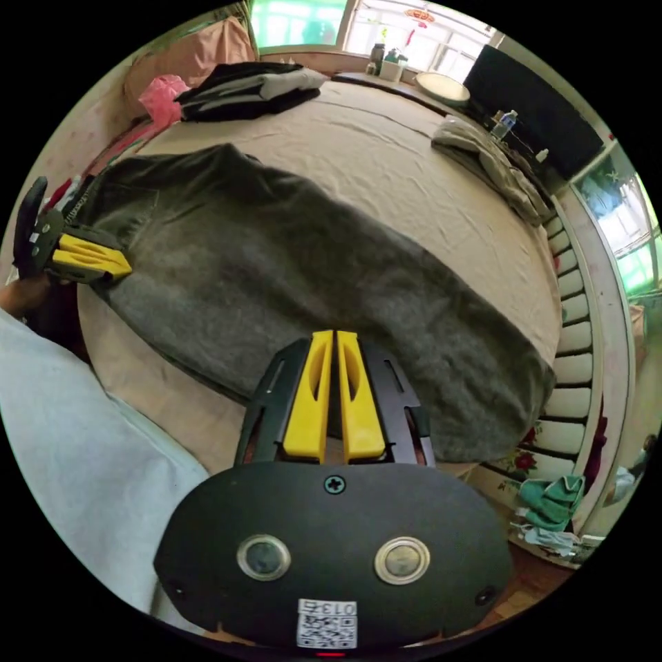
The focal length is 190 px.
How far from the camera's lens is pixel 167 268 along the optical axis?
184 mm

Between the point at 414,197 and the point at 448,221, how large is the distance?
0.079 metres

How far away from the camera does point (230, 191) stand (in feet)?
0.650

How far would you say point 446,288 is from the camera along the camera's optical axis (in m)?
0.231

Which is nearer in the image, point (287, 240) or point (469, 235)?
point (287, 240)

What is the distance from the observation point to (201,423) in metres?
0.178

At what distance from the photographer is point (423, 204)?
0.954 ft

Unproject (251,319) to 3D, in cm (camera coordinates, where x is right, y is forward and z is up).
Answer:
(-8.1, 18.6, 1.2)

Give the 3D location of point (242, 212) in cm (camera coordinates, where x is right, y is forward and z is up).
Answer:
(-11.0, 20.0, 14.7)

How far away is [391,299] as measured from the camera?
0.701ft

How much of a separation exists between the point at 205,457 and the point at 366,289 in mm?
275

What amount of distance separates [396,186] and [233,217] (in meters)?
0.288

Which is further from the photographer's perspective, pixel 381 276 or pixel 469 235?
pixel 469 235

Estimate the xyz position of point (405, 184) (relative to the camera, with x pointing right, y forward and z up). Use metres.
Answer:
(0.144, 0.296, 0.282)

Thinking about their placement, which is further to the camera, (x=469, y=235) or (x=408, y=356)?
(x=469, y=235)

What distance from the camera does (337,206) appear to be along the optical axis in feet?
0.698

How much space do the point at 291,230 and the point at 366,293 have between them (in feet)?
0.373

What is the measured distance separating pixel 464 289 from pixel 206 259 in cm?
33.9

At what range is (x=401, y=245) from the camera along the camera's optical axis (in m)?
0.225

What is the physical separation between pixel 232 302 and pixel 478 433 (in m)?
0.365

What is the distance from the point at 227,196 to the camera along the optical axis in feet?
0.650
